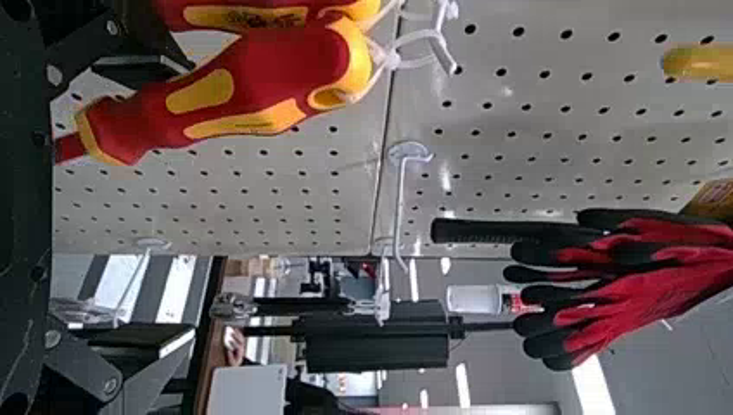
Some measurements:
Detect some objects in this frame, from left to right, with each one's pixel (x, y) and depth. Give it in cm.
metal pegboard hook: [147, 244], 45.0 cm
white pegboard: [310, 189], 35.7 cm
metal pegboard hook: [400, 154], 31.2 cm
white pegboard: [554, 109], 27.2 cm

